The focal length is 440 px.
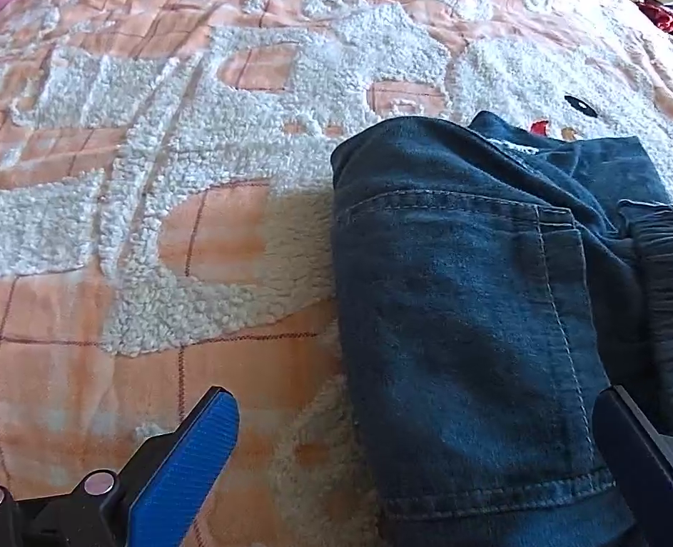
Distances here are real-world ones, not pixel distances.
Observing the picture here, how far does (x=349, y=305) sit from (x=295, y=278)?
3.7 centimetres

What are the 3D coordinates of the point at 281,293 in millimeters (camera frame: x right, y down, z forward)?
(-20, 7, 161)

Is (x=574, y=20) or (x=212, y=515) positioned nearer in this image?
(x=212, y=515)

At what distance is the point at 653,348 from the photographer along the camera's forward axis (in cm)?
11.6

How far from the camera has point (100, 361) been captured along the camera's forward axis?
138 mm

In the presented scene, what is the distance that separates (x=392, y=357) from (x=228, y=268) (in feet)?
0.25

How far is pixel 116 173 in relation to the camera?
19.0cm

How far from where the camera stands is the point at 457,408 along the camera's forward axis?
0.367 feet

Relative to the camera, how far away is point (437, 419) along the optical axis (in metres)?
0.11

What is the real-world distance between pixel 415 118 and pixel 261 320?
0.307 ft

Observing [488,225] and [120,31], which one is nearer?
[488,225]

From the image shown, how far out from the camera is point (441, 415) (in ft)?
0.36

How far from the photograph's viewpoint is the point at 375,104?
23.5cm

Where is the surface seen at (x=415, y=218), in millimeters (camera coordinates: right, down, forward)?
(25, -17, 137)

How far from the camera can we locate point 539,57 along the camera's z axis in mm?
316

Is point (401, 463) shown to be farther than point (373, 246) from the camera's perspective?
No

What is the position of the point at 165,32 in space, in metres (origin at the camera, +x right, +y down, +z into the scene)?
(-0.124, -0.162, 0.256)

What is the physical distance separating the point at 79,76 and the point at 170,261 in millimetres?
168

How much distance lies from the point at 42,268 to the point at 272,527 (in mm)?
135

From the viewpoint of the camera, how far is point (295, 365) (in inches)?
5.80

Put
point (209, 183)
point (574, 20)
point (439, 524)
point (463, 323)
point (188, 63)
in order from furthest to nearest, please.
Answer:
point (574, 20), point (188, 63), point (209, 183), point (463, 323), point (439, 524)

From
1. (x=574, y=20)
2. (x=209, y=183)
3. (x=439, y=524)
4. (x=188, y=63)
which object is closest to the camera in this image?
(x=439, y=524)

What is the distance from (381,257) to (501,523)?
0.08 metres
